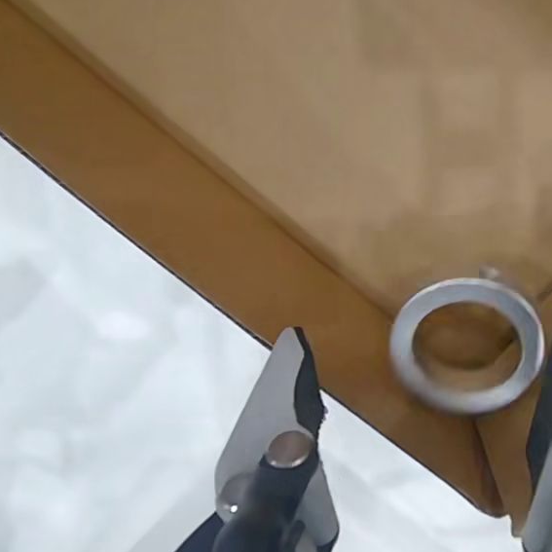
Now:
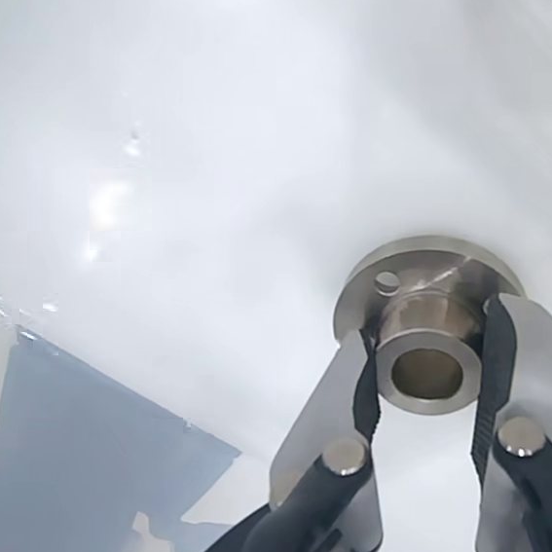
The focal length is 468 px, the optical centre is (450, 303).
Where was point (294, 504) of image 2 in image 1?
on the gripper
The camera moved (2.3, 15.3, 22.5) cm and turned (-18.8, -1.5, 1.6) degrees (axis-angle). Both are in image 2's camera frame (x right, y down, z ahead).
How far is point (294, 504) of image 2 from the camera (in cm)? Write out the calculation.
Same point in image 1: it moves with the camera, so can't triangulate
Depth by eye ~ 7.7 cm
